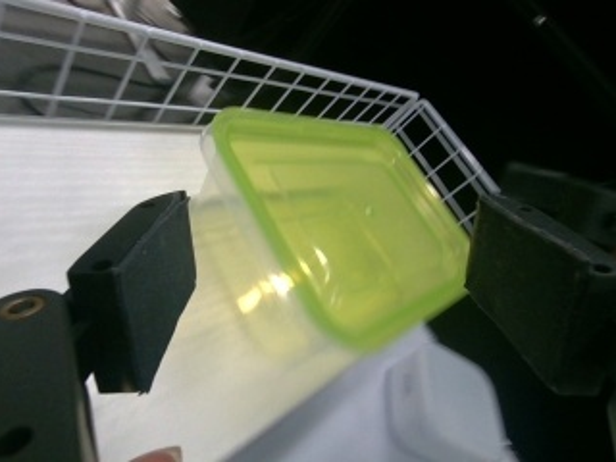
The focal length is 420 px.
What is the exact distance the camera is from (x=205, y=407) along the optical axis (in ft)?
0.480

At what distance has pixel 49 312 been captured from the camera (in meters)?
0.067

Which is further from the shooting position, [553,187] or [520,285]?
[553,187]

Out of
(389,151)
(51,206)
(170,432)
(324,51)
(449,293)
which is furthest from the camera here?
(324,51)

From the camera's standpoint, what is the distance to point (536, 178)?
0.251 metres

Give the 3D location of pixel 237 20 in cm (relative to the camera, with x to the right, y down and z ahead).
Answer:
(-31.2, -93.4, 184.1)

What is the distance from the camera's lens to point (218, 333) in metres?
0.167

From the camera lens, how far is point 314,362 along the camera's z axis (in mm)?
188

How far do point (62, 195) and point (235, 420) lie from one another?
0.363ft

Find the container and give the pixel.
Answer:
(330, 231)

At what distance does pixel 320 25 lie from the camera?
146.6 centimetres

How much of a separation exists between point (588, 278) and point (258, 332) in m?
0.133

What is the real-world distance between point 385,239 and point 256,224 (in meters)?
0.094

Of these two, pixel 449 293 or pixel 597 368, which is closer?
pixel 597 368

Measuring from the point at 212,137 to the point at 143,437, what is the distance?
0.347 feet

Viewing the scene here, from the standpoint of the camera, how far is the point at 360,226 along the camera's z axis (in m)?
0.214

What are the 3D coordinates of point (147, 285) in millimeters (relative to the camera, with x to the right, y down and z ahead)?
(-31, 10, 79)

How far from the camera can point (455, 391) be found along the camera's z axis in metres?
0.477
